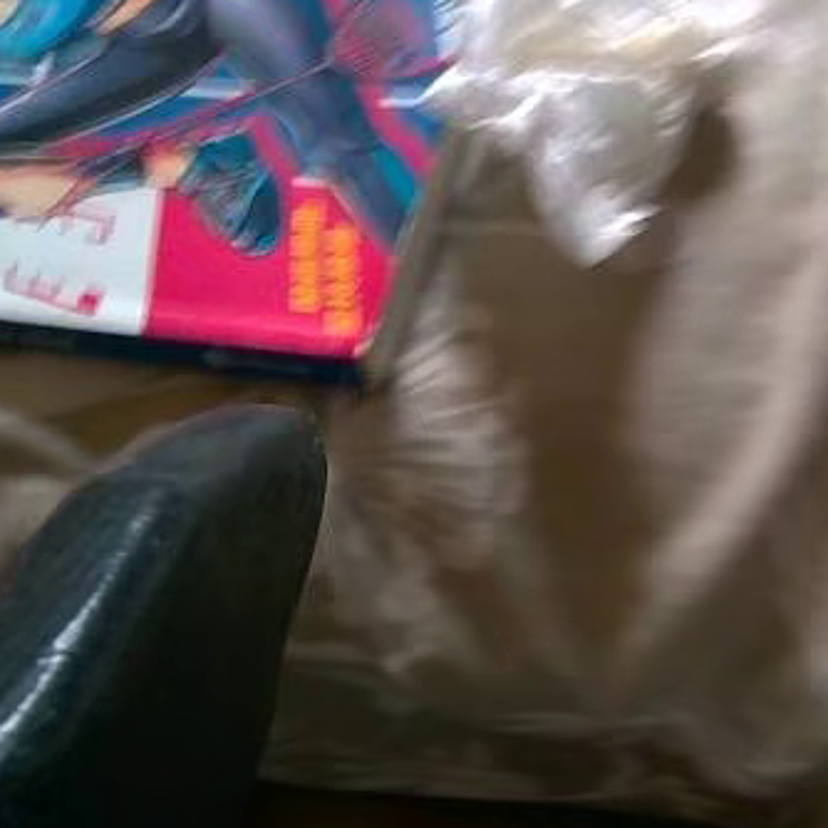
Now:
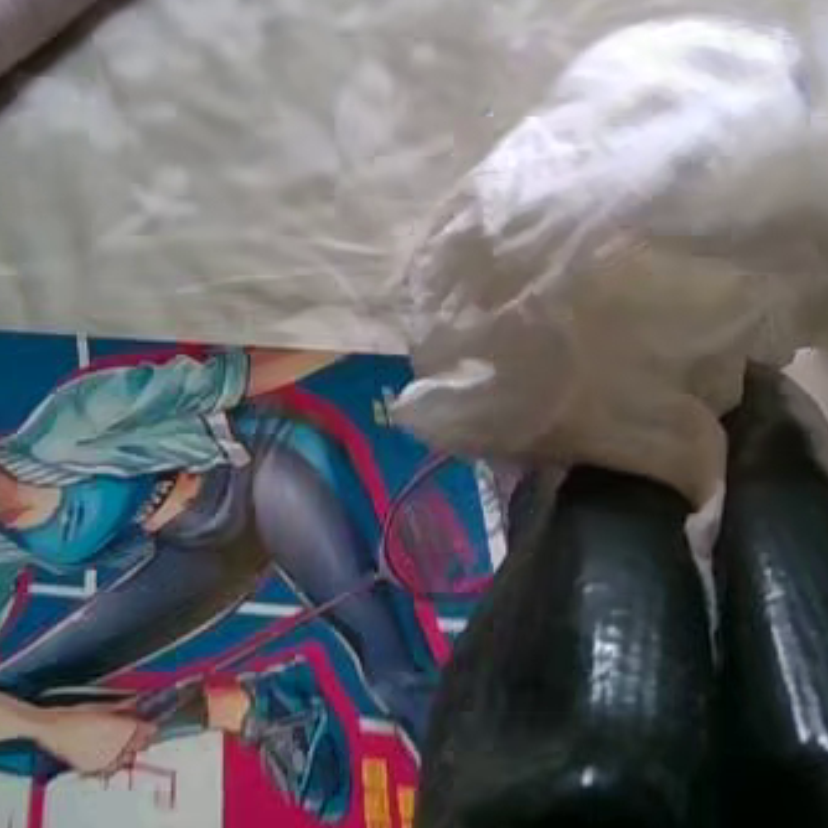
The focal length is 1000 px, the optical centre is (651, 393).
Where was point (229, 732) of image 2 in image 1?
[164, 188]
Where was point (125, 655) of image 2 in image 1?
[68, 129]
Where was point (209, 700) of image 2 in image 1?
[147, 163]
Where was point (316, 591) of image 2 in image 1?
[260, 78]
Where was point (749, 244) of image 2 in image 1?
out of view
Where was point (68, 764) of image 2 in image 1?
[6, 212]
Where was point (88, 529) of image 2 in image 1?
[41, 31]
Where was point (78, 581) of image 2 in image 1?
[27, 72]
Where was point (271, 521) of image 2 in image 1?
[222, 23]
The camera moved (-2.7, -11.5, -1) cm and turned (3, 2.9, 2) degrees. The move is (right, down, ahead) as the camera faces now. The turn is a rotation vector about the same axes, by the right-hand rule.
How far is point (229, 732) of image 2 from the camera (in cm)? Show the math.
Same point in image 1: (164, 188)
Lens distortion: small
Corrected for the turn = (164, 188) rotated by (-3, -2.9, -2) degrees = (98, 256)
Shift in y = 256 - 732 = -476 px
Pixels from centre = 256 - 393 = -137 px
Depth = (focal length × move down - pixels from centre × move ahead) / shift = (1000 × (-11.5) - (-137) × (-1)) / (-476) = (-11500 - 137) / (-476) = -11637 / (-476) = 24.4 cm
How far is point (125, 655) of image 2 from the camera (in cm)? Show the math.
Same point in image 1: (68, 129)
Lens distortion: small
Corrected for the turn = (68, 129) rotated by (-3, -2.9, -2) degrees = (-3, 199)
Shift in y = 199 - 655 = -456 px
Pixels from centre = 199 - 393 = -194 px
Depth = (focal length × move down - pixels from centre × move ahead) / shift = (1000 × (-11.5) - (-194) × (-1)) / (-456) = (-11500 - 194) / (-456) = -11694 / (-456) = 25.6 cm
